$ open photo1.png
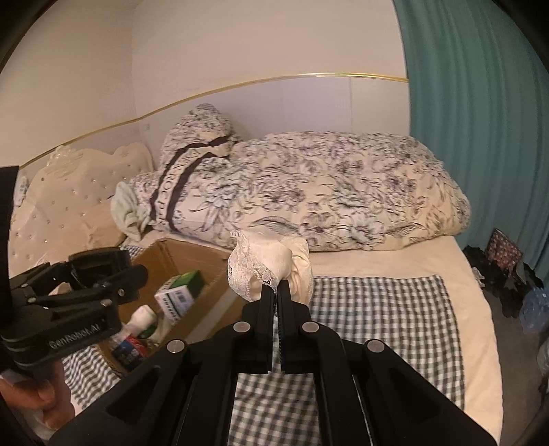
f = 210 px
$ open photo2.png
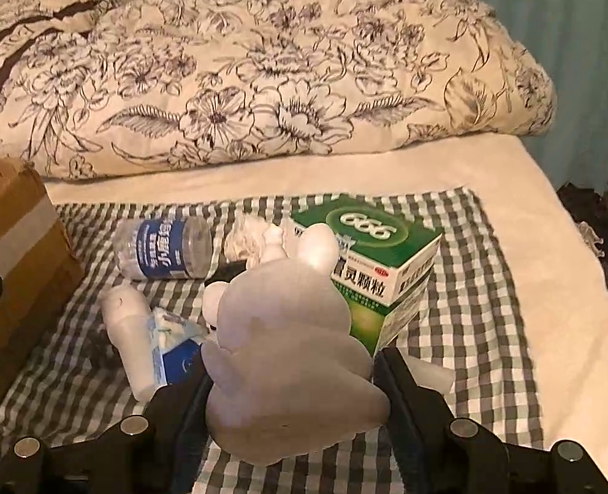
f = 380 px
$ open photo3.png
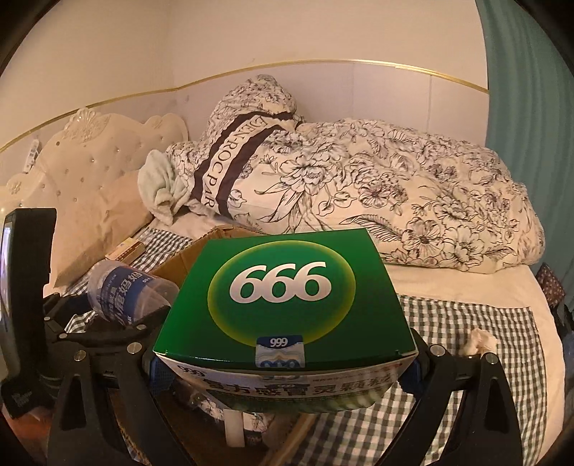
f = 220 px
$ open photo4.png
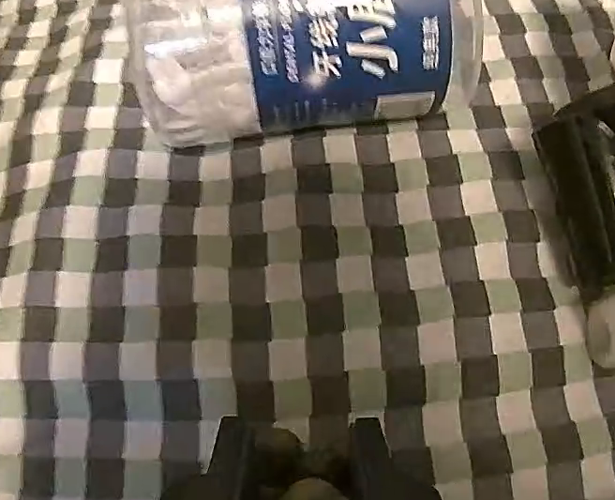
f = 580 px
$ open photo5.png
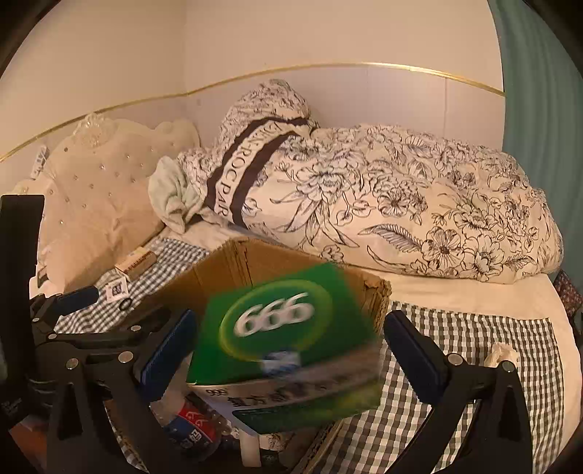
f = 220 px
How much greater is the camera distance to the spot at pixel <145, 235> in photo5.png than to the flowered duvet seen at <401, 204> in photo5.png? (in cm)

18.1 cm

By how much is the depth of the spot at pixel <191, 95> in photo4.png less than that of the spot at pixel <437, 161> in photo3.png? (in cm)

39.1 cm

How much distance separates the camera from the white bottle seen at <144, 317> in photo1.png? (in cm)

34.9 cm

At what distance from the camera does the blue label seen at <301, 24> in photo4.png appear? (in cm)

13.0 cm

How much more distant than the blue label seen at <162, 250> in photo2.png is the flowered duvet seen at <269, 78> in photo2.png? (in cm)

14.9 cm

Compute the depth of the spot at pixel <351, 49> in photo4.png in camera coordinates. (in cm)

13.4 cm

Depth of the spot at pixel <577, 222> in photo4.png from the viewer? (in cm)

13.7 cm

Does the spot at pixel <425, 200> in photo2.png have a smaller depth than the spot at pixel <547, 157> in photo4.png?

No

